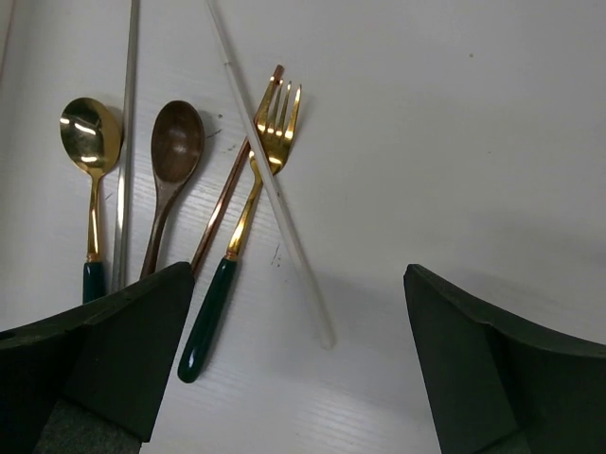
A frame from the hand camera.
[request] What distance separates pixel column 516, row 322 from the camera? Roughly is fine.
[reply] roughly 3 inches
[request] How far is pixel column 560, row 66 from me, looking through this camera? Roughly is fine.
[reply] roughly 9 inches
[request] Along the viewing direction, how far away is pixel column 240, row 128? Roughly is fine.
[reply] roughly 9 inches
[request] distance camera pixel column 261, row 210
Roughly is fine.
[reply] roughly 9 inches
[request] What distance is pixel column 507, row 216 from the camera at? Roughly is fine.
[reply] roughly 9 inches
